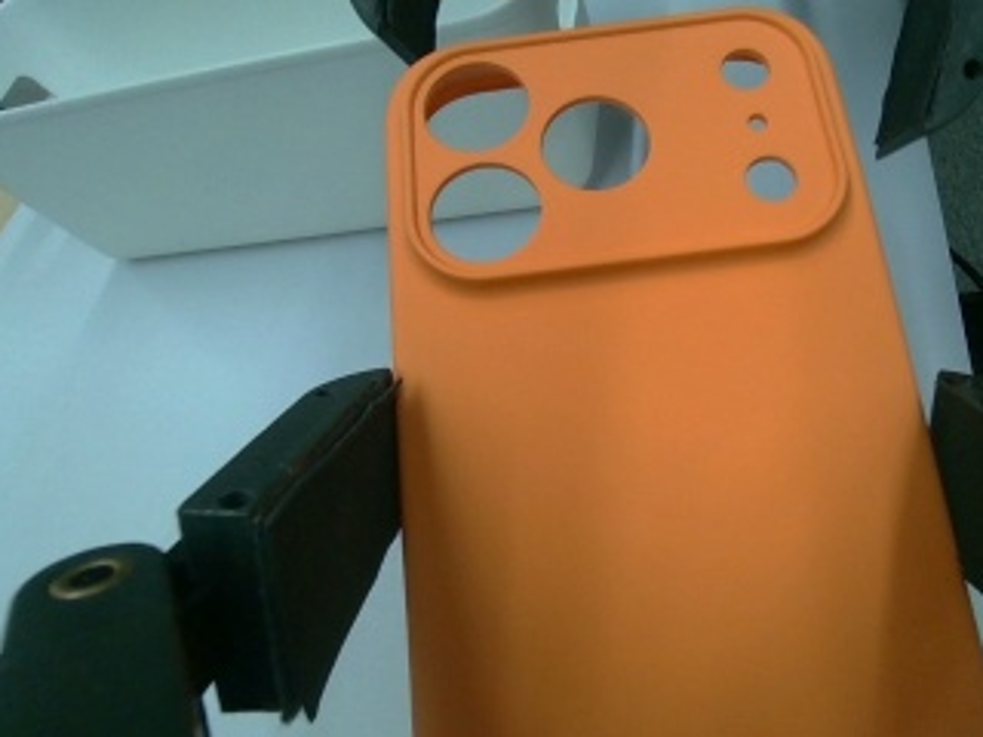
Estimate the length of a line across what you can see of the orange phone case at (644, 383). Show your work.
Physical span ~ 6.7 cm
Opposite edges: (403, 396), (909, 370)
Span in pixels = sqrt((909 - 403)**2 + (396 - 370)**2) = 507 px
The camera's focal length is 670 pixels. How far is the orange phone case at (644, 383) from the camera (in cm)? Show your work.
Depth = focal length * physical span / span in pixels = 670 * 6.7 / 507 = 8.9 cm
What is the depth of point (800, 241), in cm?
9.1
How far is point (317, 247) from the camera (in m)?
0.312
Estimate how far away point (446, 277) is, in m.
0.092
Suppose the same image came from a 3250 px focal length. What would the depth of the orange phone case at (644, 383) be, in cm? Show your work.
Depth = focal length * physical span / span in pixels = 3250 * 6.7 / 507 = 42.9 cm
